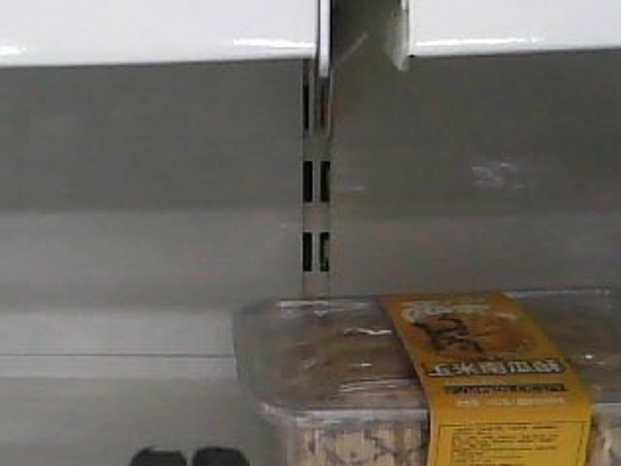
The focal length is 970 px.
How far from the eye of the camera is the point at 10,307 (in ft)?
2.23

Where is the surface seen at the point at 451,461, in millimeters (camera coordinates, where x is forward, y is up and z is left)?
(466, -107, -65)

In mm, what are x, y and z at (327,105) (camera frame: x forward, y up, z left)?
(638, 82, -10)

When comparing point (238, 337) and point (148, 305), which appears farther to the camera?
point (148, 305)

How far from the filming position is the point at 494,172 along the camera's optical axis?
0.65 m

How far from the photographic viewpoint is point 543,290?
607 millimetres

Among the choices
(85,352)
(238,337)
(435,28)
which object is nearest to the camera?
(435,28)

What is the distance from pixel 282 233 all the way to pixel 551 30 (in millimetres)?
424

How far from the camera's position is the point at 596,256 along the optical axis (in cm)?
66.5

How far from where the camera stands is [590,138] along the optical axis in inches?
25.29

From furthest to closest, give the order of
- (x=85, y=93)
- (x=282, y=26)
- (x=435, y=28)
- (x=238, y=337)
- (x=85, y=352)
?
(x=85, y=352)
(x=85, y=93)
(x=238, y=337)
(x=282, y=26)
(x=435, y=28)

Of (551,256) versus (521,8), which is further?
(551,256)

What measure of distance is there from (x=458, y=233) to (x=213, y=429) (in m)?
0.21

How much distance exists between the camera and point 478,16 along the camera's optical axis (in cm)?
25.0

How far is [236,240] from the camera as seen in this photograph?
666 millimetres

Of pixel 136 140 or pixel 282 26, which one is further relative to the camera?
pixel 136 140

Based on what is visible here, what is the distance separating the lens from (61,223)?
662mm

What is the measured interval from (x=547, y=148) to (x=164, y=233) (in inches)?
10.00

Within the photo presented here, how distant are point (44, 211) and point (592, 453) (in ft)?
1.26

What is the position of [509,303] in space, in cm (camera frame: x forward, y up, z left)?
(57.1, -4.1, -11.2)

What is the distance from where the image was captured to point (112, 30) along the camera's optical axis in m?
0.27

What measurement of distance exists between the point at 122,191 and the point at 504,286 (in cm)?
26.4

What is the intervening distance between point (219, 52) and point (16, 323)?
46.8cm
